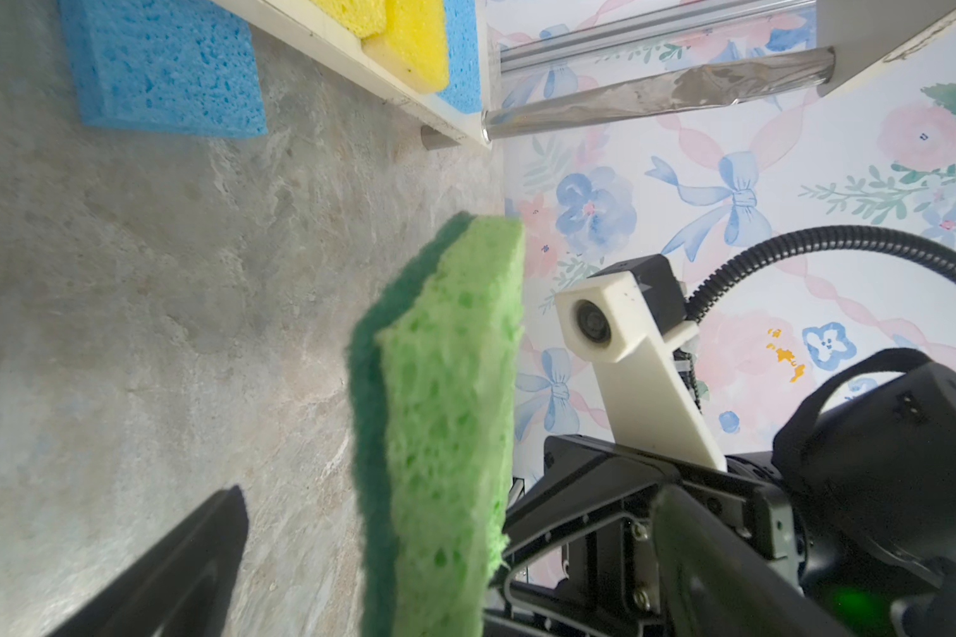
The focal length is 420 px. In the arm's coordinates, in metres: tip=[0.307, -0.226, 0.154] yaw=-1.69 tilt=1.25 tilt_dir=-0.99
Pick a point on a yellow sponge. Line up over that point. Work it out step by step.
Yellow sponge: pixel (410, 50)
Where the gripper would land: (66, 459)
Gap right in the image ~ 0.081 m
Gap up in the image ~ 0.180 m
Image right, in the arm's axes = (cos(yaw), sin(yaw)) = (cos(-1.69), sin(-1.69)) = (-0.119, -0.993)
Image up, in the arm's axes = (-sin(yaw), cos(yaw)) = (0.993, -0.119)
Move = gap right * image right + gap up * image up = 0.081 * (-0.119, -0.993) + 0.180 * (0.993, -0.119) = (0.169, -0.102) m
Goal = tip + move = (0.307, -0.226) + (0.169, -0.102) = (0.476, -0.328) m
Length of the move = sqrt(0.169**2 + (-0.102)**2) = 0.197 m
Lined up before the move (within 0.02 m)? 0.197 >= 0.02, so no
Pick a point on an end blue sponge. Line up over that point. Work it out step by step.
End blue sponge: pixel (160, 50)
Where the gripper would land: (66, 459)
Gap right in the image ~ 0.002 m
Gap up in the image ~ 0.145 m
Image right, in the arm's axes = (cos(yaw), sin(yaw)) = (cos(-1.69), sin(-1.69)) = (-0.119, -0.993)
Image up, in the arm's axes = (-sin(yaw), cos(yaw)) = (0.993, -0.119)
Move = gap right * image right + gap up * image up = 0.002 * (-0.119, -0.993) + 0.145 * (0.993, -0.119) = (0.144, -0.019) m
Goal = tip + move = (0.307, -0.226) + (0.144, -0.019) = (0.451, -0.245) m
Length of the move = sqrt(0.144**2 + (-0.019)**2) = 0.145 m
Lined up before the move (within 0.02 m)? 0.145 >= 0.02, so no
